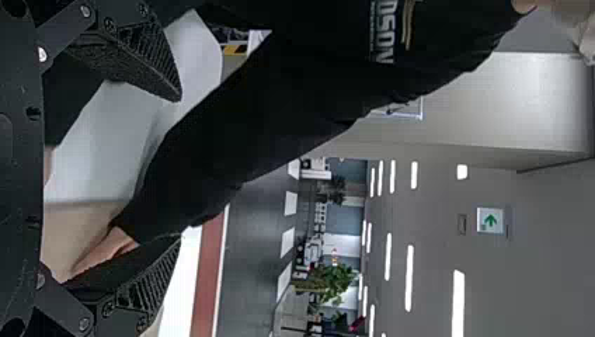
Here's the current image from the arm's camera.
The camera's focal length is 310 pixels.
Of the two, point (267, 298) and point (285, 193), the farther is point (285, 193).
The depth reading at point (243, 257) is 3.8 m.
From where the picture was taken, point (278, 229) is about 6.2 m away.
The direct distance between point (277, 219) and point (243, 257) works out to 2.1 m.
